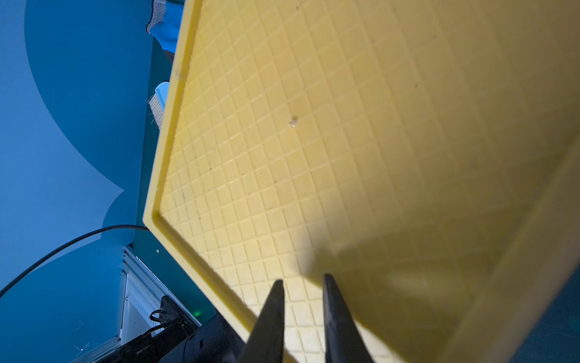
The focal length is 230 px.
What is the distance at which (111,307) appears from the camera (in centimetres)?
75.6

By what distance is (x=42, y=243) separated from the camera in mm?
558

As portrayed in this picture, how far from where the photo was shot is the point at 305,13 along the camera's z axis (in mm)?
93

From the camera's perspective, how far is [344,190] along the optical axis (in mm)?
94

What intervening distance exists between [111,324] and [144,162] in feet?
1.770

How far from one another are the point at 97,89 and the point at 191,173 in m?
0.538

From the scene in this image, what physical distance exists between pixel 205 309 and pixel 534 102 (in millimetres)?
576

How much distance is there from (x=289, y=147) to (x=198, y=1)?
0.314 ft

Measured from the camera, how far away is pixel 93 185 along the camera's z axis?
22.88 inches

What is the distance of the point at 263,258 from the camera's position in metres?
0.122

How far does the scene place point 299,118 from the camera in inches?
3.95

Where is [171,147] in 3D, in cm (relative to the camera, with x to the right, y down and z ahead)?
(-7.8, -2.1, 15.5)

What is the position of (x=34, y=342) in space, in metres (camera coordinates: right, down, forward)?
(-0.648, 0.380, 0.639)

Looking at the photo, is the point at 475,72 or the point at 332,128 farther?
the point at 332,128

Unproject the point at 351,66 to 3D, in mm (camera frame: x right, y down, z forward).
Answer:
(24, -41, 85)

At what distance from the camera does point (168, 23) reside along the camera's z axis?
0.434 meters

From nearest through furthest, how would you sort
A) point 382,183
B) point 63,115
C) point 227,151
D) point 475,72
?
point 475,72
point 382,183
point 227,151
point 63,115

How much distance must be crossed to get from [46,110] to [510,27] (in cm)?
68.0

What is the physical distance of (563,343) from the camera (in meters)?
0.212

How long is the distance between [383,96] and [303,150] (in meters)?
0.038

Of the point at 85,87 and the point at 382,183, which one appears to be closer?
the point at 382,183

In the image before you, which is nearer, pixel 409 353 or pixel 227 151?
pixel 409 353

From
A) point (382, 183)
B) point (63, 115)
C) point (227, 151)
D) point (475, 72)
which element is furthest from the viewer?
point (63, 115)
